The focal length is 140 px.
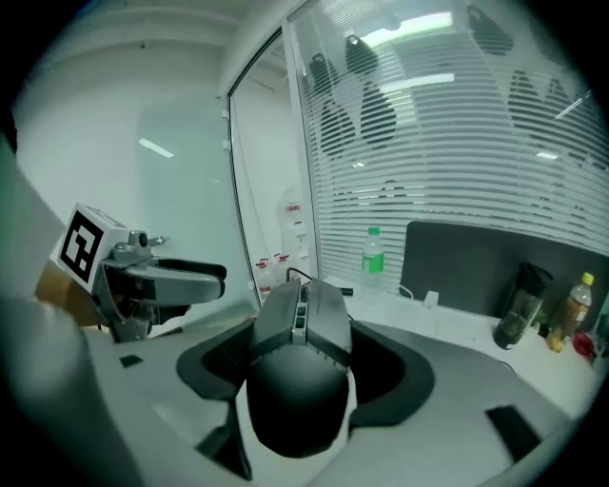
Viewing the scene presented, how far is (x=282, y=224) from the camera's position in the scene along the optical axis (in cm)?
183.1

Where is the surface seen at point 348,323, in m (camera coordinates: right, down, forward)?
(0.032, 0.054, 0.094)

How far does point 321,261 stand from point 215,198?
42.39 inches

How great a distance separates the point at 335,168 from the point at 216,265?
531 millimetres

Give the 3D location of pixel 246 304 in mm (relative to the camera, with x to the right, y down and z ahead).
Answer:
(-619, 597, 1427)

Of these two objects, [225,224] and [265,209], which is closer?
[225,224]

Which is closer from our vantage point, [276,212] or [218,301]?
[218,301]

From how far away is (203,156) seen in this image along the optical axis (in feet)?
3.12

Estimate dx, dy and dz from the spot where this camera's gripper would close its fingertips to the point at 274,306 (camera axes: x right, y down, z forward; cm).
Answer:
(-1.7, -0.8, 0.0)

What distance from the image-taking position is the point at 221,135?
3.211 ft

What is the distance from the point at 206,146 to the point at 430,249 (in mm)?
1605

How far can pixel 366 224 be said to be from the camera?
483mm

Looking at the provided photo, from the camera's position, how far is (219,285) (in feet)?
0.41

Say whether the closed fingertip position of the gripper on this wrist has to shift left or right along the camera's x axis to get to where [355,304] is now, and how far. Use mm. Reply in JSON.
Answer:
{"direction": "right", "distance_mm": 167}

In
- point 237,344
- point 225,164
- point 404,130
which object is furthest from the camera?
point 225,164

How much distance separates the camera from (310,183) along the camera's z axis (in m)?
0.57

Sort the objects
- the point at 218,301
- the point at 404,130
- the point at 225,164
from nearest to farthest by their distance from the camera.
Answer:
the point at 404,130
the point at 225,164
the point at 218,301

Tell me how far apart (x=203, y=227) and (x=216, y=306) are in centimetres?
78.1

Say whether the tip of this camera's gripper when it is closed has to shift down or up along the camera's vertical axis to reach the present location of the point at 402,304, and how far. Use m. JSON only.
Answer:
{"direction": "down", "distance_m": 0.118}

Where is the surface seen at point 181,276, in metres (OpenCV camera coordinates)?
(-0.109, 0.024, 0.103)

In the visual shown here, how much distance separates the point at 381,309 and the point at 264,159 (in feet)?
6.14

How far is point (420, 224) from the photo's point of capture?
31.4cm

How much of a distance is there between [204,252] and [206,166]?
0.75 meters

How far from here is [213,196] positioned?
3.557 ft

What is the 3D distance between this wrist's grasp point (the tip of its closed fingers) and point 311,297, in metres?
0.02

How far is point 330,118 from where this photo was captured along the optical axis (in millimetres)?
462

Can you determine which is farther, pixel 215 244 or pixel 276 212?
pixel 276 212
